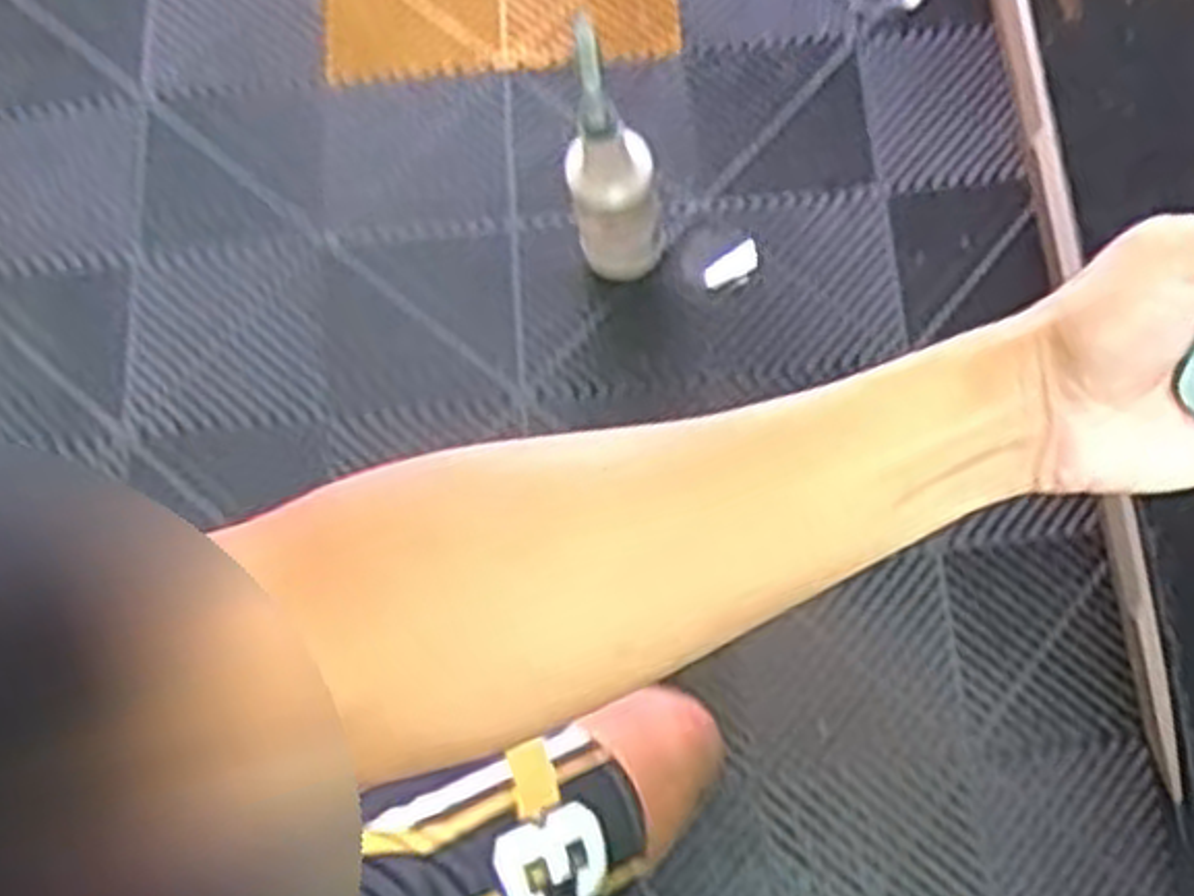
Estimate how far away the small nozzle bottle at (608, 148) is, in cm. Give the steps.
Edges: (579, 14), (633, 283)
Actual size ≈ 27.4 cm
Size in the image = √((633 - 579)² + (283 - 14)²) = 274 px
Focal length ≈ 1380 px
Distance from the camera = focal length · actual size / size in the image = 1380 · 27.4 / 274 = 138.0 cm
